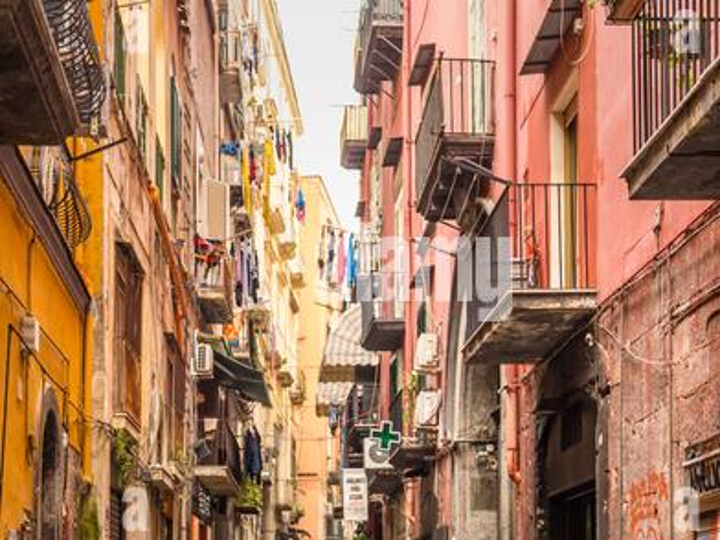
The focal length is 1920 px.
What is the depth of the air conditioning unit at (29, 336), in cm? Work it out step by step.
Endpoints: (30, 314), (30, 350)
Real span: about 24.5 cm
Span in the image = 350 - 314 = 36 px
Depth = focal length * real span / span in the image = 1920 * 24.5 / 36 = 1306.7 cm
